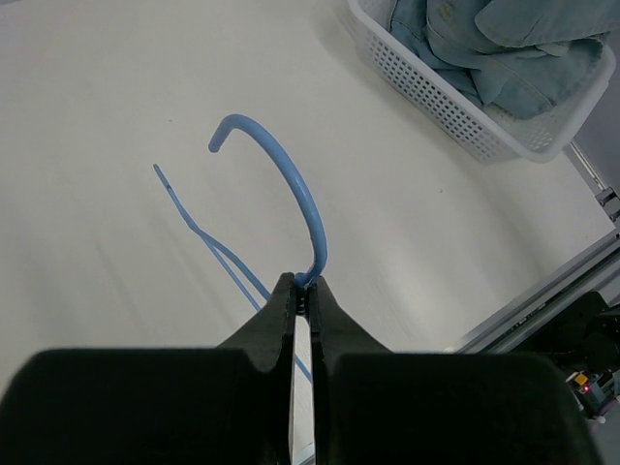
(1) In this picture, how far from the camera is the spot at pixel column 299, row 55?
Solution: about 57.5 cm
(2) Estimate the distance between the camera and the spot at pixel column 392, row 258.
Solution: about 51.9 cm
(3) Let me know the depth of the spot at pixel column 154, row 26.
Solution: about 54.4 cm
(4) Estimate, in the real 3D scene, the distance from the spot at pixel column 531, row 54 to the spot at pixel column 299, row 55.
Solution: about 32.5 cm
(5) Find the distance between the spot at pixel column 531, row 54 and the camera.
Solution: about 50.8 cm
